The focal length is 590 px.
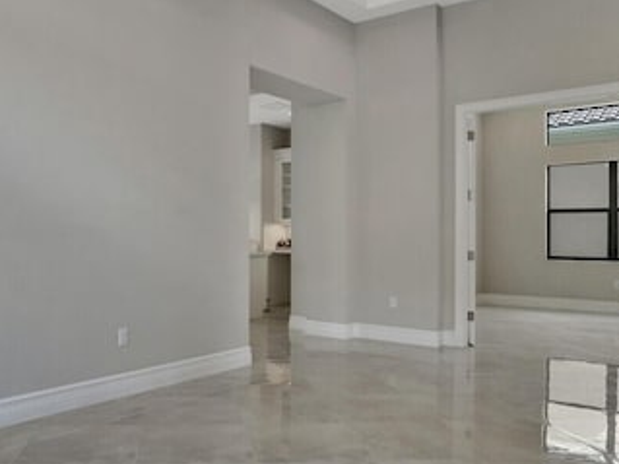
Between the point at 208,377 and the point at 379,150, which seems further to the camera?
the point at 379,150

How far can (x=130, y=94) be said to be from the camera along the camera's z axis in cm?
401

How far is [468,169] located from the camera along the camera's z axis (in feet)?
21.1

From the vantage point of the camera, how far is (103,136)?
381 cm

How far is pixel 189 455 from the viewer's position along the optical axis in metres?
2.97

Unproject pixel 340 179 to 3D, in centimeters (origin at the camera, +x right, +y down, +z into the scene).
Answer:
(30, -57, 664)

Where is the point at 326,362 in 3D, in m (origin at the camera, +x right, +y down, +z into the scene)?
(0.12, 1.16, 5.35)

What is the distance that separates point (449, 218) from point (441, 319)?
104cm

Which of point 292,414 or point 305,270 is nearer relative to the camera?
point 292,414

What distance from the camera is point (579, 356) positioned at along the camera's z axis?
5977 mm

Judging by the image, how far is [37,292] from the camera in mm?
3410

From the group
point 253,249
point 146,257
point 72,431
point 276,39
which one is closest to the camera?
point 72,431

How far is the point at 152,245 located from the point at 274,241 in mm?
5247

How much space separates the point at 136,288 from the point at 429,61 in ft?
13.0

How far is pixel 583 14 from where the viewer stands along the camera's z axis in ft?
19.1

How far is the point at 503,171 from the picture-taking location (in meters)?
10.4

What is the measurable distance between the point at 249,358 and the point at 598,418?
2.54m

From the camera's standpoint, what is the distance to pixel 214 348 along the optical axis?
4734 mm

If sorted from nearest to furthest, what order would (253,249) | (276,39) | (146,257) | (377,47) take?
1. (146,257)
2. (276,39)
3. (377,47)
4. (253,249)

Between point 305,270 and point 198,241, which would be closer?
point 198,241

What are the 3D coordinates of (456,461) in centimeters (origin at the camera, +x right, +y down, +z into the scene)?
(71, 115, 311)

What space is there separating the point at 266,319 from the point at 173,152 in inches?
155

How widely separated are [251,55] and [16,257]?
9.13 ft
